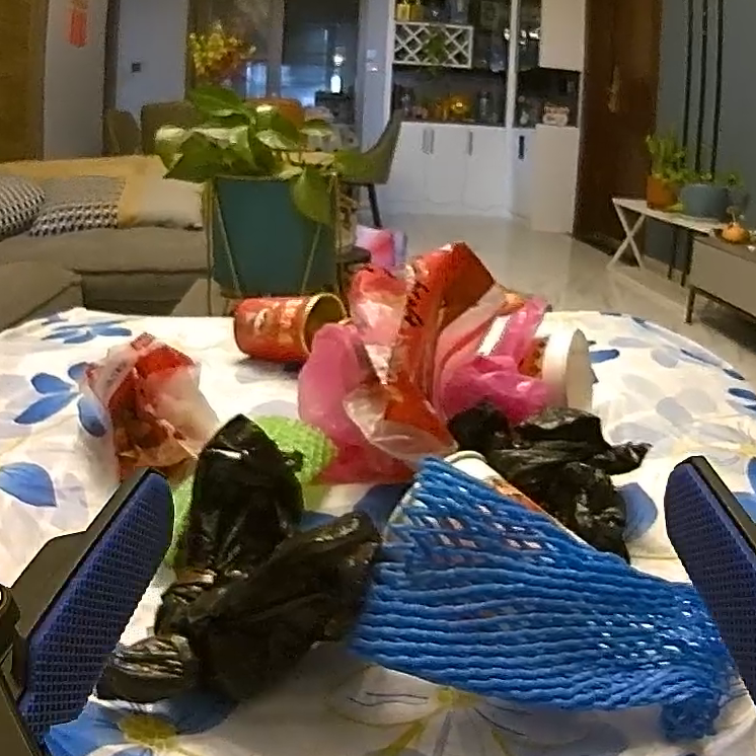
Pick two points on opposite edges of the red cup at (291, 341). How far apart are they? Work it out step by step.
Actual size ≈ 5.8 cm
Endpoints: (288, 297), (294, 368)
Size in the image = √((294 − 288)² + (368 − 297)²) = 71 px
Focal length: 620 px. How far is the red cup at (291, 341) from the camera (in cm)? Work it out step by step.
Distance from the camera = focal length × actual size ÷ size in the image = 620 × 5.8 ÷ 71 = 50.6 cm
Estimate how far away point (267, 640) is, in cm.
19.8
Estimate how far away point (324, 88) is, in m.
4.84
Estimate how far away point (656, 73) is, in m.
3.39
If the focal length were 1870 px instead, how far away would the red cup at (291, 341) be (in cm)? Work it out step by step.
Distance from the camera = focal length × actual size ÷ size in the image = 1870 × 5.8 ÷ 71 = 152.8 cm
